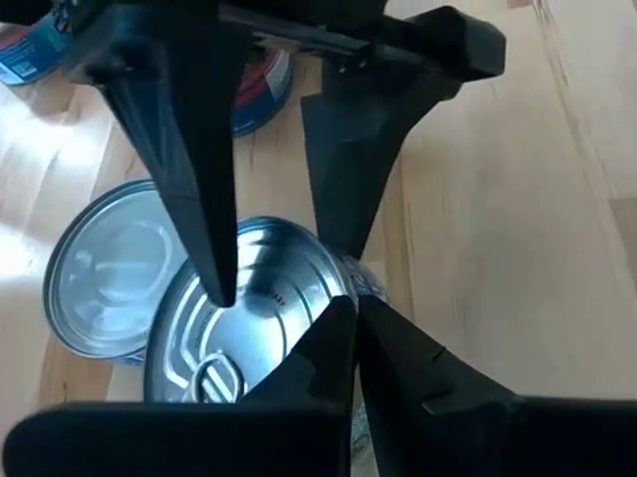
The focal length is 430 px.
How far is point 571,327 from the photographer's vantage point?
0.533 feet

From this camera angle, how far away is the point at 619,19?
0.218 metres

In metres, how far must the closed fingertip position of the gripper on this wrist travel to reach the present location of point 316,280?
0.019

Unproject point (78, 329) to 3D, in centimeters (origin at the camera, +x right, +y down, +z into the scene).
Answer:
(-10.0, 3.8, 17.8)

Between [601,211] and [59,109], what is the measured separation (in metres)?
0.343

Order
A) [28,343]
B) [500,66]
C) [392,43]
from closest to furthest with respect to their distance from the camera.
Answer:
[392,43] < [500,66] < [28,343]

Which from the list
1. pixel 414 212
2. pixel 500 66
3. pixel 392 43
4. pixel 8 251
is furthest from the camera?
pixel 8 251

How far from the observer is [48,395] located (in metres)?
0.207

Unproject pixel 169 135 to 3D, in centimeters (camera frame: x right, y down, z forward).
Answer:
(-3.8, -2.6, 10.9)

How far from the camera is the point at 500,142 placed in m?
0.205

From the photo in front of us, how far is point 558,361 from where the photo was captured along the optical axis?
159mm

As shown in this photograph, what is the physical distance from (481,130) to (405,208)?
0.056 metres

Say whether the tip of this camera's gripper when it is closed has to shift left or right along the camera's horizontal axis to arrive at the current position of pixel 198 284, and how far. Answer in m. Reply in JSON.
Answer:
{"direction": "left", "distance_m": 0.049}

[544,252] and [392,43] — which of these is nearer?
[392,43]

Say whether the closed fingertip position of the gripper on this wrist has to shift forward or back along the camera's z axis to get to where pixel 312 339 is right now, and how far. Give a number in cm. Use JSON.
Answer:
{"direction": "back", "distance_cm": 3.1}

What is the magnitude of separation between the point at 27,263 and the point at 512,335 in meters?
0.261

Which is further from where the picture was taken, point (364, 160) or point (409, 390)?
point (364, 160)

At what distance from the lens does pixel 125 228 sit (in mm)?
197

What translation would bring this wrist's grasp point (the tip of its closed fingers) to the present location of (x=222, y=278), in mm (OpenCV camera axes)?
(-37, -9, 12)

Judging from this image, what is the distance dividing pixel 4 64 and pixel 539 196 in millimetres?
368

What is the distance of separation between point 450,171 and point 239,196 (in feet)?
0.357

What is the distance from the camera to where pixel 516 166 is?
0.646 feet

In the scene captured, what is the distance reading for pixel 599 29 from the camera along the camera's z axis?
218 millimetres

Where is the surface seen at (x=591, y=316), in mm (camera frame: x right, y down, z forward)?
(104, 30, 162)

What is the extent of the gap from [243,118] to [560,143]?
6.28 inches

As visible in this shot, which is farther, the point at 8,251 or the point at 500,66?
the point at 8,251

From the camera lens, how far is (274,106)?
245mm
